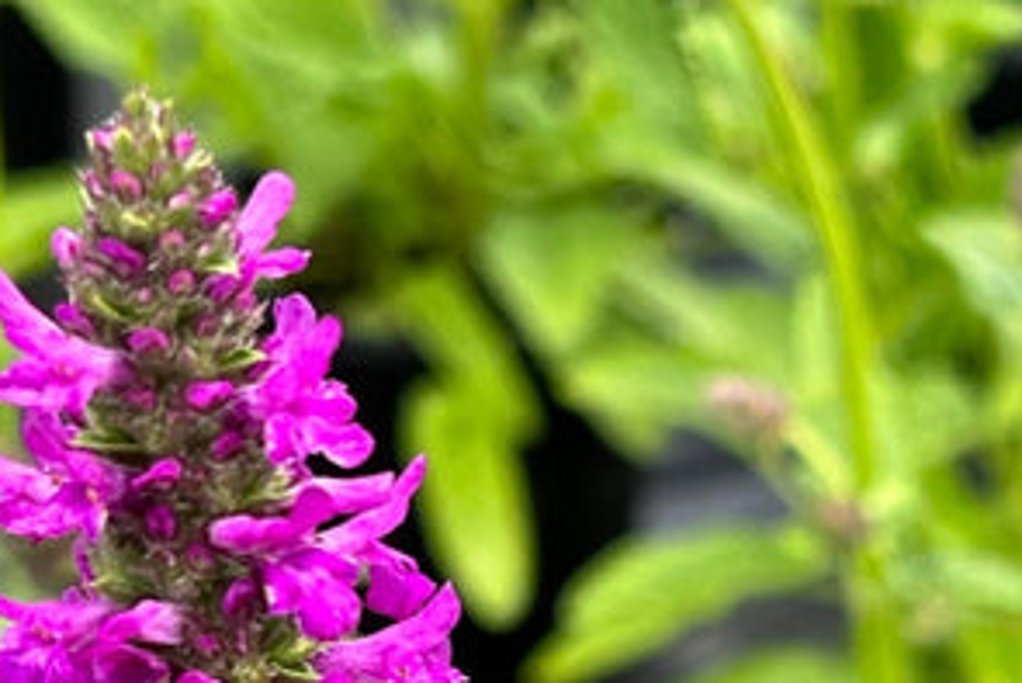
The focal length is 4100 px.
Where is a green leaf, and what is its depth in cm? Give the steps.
Position in the image: (666, 594)
Endpoints: (528, 667), (808, 532)
Size in pixels = √((808 − 528)² + (667 − 532)²) = 311 px
Actual size ≈ 4.2 cm
Distance from the camera = focal length × actual size ÷ size in pixels = 4100 × 4.2 ÷ 311 = 55.4 cm
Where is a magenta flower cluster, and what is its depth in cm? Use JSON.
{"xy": [216, 656], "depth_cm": 29.8}
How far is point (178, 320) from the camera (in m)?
0.29
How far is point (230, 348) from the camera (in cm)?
29.4
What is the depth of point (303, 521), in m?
0.30
